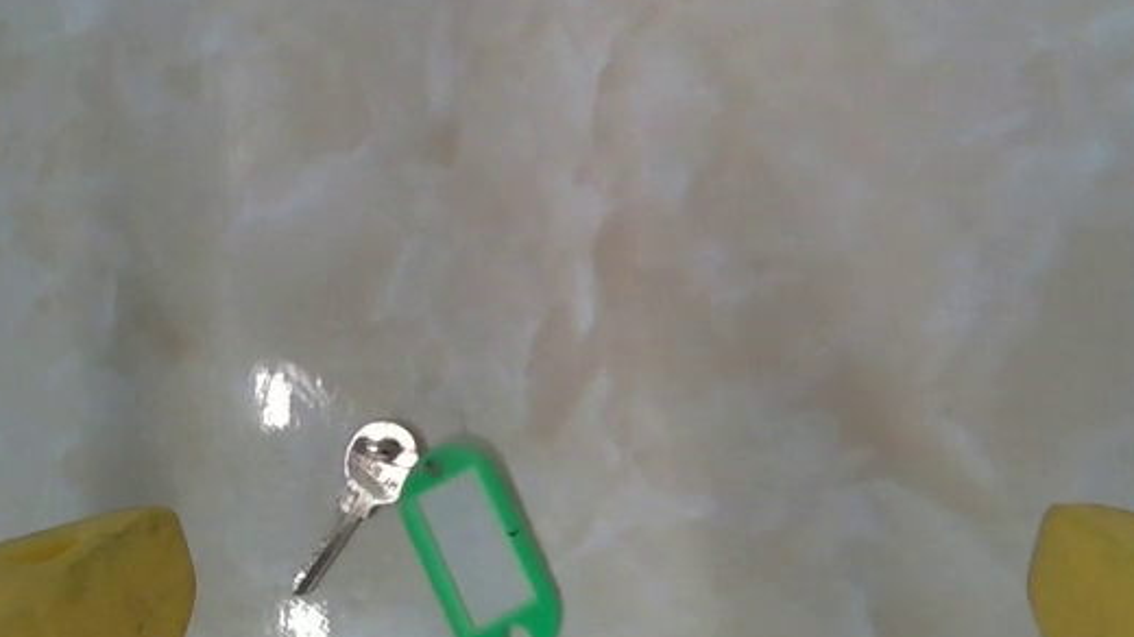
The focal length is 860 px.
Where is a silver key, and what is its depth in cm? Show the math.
Position in the image: (380, 457)
Edges: (318, 583), (398, 423)
Size in pixels = √((398 - 318)² + (583 - 423)²) = 179 px
Actual size ≈ 3.9 cm
Distance from the camera = focal length · actual size / size in pixels = 860 · 3.9 / 179 = 18.7 cm
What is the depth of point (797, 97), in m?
0.198
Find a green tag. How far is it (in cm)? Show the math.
Position in the image: (478, 548)
Edges: (429, 581), (532, 534)
Size in pixels = √((532 - 429)² + (581 - 534)²) = 113 px
Actual size ≈ 2.4 cm
Distance from the camera = focal length · actual size / size in pixels = 860 · 2.4 / 113 = 18.3 cm
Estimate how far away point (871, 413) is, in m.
0.177
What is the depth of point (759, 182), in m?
0.194
